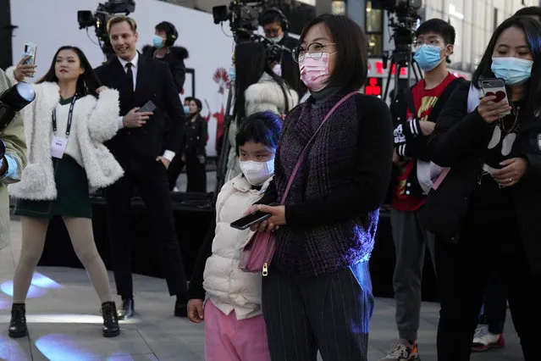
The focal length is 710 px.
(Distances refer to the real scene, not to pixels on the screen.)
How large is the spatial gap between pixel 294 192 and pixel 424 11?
27961mm

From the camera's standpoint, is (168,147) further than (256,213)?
Yes

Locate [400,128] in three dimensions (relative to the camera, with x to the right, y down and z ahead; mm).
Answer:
(701, -280, 3795)

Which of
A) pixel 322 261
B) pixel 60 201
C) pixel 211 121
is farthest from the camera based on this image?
pixel 211 121

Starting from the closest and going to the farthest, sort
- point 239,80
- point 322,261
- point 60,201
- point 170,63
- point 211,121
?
point 322,261, point 60,201, point 239,80, point 170,63, point 211,121

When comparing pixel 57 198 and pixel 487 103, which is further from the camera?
pixel 57 198

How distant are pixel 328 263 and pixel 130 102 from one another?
3005mm

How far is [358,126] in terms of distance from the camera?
7.36 feet

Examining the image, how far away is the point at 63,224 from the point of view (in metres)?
6.53

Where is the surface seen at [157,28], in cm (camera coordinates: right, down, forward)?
(-129, -174, 809)

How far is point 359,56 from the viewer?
2.31 metres

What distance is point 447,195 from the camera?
279 cm

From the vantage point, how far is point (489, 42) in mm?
2801

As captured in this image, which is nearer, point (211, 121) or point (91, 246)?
point (91, 246)

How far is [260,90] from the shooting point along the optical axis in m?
4.95

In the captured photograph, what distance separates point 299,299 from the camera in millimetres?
2334

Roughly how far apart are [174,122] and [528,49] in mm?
2882

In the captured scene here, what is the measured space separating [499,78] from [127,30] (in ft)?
9.76

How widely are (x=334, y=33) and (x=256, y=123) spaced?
52cm

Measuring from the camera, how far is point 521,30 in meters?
2.72

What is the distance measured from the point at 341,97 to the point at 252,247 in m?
0.58

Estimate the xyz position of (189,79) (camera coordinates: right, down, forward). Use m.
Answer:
(-1.86, -2.32, 16.20)

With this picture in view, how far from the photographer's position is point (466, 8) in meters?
33.6
